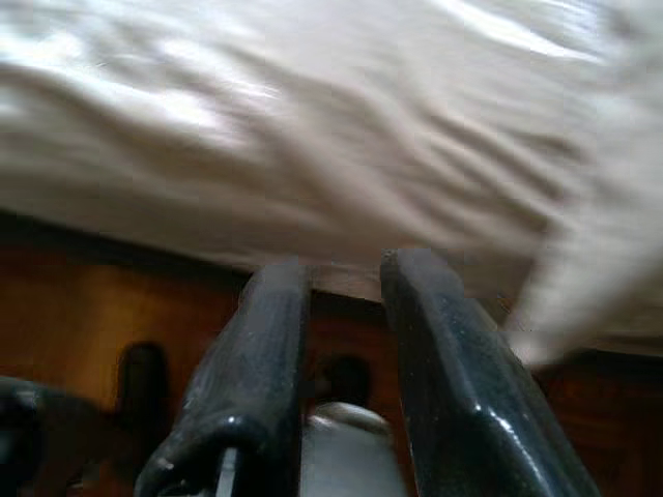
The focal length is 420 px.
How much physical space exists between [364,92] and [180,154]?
10.5 cm

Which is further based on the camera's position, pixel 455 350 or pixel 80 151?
pixel 80 151

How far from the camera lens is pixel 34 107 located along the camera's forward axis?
8.87 inches

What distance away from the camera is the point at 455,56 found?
20.0cm

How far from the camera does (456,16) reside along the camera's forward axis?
0.202 metres

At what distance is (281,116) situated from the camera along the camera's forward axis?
0.212 metres

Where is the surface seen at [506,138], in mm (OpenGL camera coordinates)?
(88, 54, -204)

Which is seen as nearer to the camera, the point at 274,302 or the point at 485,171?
the point at 274,302

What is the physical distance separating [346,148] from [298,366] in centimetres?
17.0

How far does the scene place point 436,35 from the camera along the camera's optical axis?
20.2 cm

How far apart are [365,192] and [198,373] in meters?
0.181

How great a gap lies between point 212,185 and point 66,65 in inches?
3.82

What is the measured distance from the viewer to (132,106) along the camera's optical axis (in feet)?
0.713

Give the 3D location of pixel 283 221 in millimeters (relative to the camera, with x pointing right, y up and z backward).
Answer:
(-28, 16, -254)

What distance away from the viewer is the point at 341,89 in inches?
8.12

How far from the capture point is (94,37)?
21.5 centimetres

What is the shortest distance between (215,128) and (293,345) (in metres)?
0.183

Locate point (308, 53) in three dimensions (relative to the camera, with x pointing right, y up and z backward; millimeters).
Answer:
(-11, 98, -207)

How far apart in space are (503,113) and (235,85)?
135mm

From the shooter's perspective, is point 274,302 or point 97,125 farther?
point 97,125

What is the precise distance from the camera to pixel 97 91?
217 millimetres
